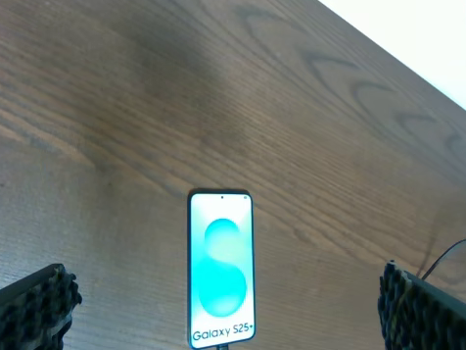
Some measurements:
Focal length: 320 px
How far is the phone seen at x=220, y=219 from where the fingertips are in mm? Number only.
Answer: 249
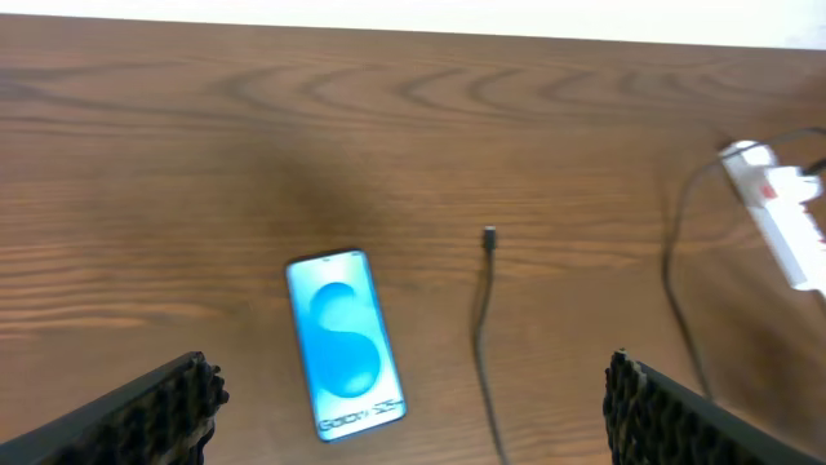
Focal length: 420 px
How far is the phone seen at x=356, y=399 from where the fingertips are in mm? Number only.
Answer: 279
